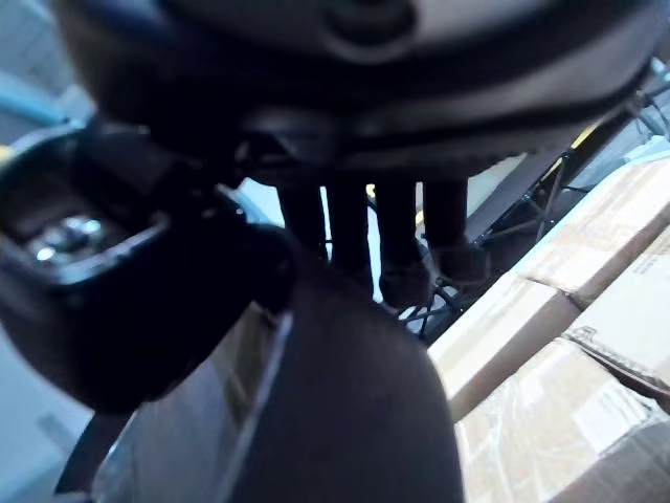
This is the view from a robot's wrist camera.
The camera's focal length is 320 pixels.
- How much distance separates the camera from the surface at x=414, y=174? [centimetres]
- Approximately 6.5 cm
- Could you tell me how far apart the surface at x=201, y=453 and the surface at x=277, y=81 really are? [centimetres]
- Approximately 6.3 cm
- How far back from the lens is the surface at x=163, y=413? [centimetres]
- Approximately 6.3 cm
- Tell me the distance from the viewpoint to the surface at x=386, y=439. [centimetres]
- Approximately 5.8 cm
